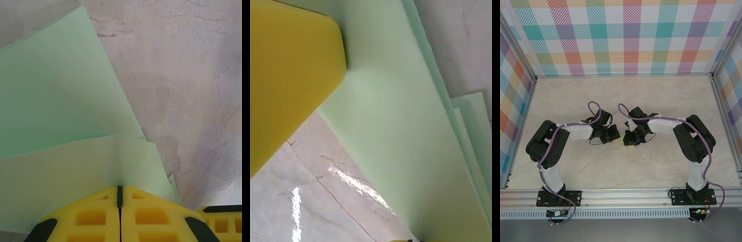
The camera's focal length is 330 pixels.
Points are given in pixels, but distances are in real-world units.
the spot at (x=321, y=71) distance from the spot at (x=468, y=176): 4.1 cm
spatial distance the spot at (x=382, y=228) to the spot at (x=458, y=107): 5.0 cm
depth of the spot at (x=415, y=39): 7.2 cm
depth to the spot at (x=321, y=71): 7.5 cm
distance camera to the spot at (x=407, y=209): 9.0 cm
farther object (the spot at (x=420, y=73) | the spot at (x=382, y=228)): The spot at (x=382, y=228)
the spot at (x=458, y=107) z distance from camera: 7.1 cm
